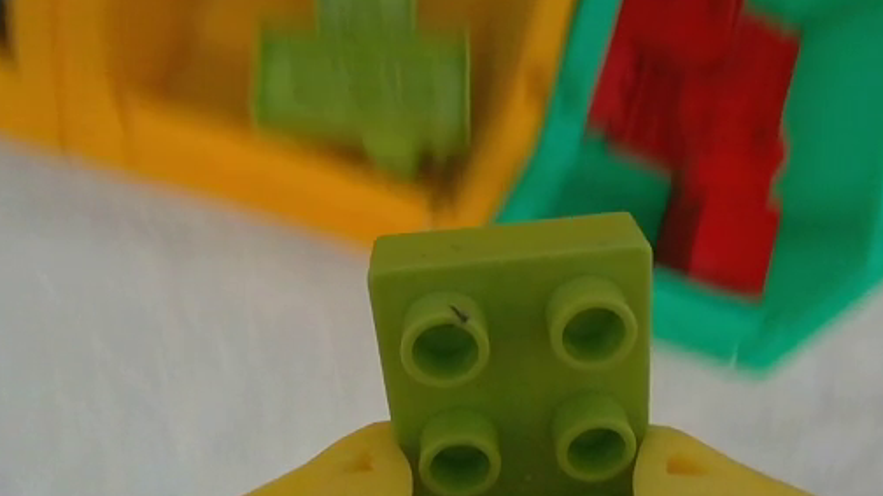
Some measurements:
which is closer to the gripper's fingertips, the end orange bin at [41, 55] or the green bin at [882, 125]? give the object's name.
end orange bin
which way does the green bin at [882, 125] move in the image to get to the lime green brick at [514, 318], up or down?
down
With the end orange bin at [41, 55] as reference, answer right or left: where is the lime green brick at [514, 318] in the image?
right
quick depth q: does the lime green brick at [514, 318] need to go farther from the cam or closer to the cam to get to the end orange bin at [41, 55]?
farther
